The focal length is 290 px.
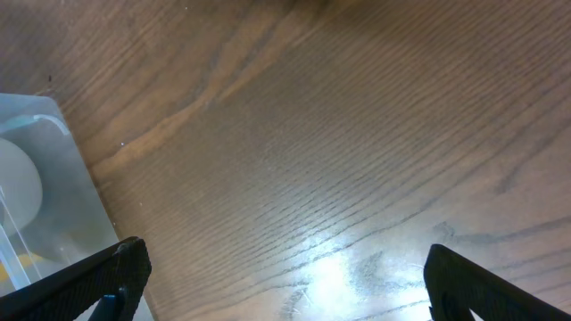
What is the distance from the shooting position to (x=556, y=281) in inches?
8.72

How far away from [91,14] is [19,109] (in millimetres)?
126

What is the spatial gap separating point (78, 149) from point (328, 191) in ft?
0.810

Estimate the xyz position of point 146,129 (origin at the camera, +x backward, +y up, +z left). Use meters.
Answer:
(-0.264, 0.027, 0.125)

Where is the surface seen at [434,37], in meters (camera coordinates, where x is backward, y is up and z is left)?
(-0.205, 0.087, -0.108)

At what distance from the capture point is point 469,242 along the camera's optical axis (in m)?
0.228

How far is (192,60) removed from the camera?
0.795 feet

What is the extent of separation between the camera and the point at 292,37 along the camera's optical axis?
22.3 centimetres

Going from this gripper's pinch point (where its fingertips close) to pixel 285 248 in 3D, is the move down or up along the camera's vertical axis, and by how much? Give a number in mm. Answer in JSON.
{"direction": "down", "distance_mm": 46}

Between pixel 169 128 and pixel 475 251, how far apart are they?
27.7cm

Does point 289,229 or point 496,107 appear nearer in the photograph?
point 496,107

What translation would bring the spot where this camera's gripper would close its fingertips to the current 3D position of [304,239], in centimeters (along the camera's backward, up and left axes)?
(-16.1, -3.6, -1.9)

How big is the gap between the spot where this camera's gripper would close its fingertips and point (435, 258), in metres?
0.048

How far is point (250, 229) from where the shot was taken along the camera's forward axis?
0.264 metres

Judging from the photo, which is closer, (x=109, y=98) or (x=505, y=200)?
(x=505, y=200)

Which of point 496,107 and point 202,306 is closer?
point 496,107

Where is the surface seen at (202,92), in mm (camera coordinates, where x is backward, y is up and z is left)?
(-246, 57, 68)

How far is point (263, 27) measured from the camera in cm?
22.6

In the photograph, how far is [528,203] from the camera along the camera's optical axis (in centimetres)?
21.4

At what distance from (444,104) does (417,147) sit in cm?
3.6

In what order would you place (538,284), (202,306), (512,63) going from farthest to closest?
(202,306) → (538,284) → (512,63)

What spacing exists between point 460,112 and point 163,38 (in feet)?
0.798

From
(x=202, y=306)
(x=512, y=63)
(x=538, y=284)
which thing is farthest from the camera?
(x=202, y=306)

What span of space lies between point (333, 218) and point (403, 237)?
0.195ft

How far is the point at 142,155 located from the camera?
270 mm

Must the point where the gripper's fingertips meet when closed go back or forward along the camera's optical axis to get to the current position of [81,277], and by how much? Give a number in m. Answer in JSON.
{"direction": "back", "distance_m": 0.026}

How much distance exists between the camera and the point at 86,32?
0.841ft
